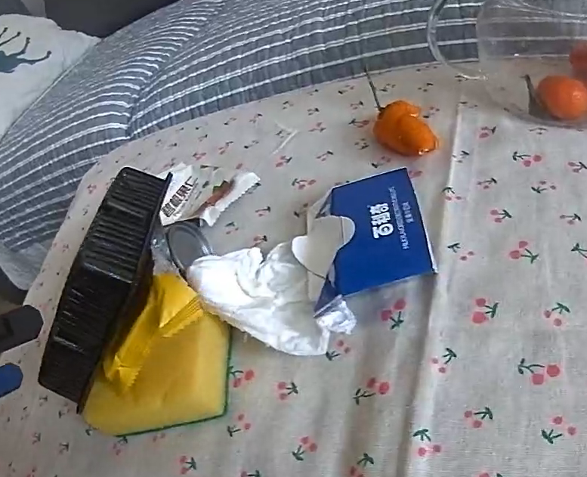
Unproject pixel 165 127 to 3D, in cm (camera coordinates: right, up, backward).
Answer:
(-16.0, 14.0, -54.7)

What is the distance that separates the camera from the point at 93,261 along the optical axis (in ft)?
0.67

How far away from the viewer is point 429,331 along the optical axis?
0.683 feet

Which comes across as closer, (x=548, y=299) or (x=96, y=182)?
(x=548, y=299)

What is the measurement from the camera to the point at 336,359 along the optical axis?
0.23m

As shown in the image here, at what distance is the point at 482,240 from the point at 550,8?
0.556 ft

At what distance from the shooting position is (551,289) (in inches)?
7.84

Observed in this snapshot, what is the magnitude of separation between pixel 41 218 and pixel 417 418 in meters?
0.75

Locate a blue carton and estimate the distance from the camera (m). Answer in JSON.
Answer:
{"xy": [379, 233], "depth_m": 0.237}

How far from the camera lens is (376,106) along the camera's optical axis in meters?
0.38

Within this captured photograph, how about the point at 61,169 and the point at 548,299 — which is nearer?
the point at 548,299

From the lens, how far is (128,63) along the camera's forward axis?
672mm

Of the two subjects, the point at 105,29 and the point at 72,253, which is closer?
the point at 72,253

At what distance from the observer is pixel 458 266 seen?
9.01 inches

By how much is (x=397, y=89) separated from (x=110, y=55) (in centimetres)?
63.9

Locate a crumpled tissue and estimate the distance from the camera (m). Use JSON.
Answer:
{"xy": [258, 294], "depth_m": 0.256}

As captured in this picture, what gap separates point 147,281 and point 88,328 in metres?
0.04

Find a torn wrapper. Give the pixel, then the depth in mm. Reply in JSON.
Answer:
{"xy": [205, 196], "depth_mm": 367}

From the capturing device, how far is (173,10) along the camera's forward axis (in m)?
0.86

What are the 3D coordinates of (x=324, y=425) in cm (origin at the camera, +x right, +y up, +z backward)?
(1.3, -8.6, -20.3)
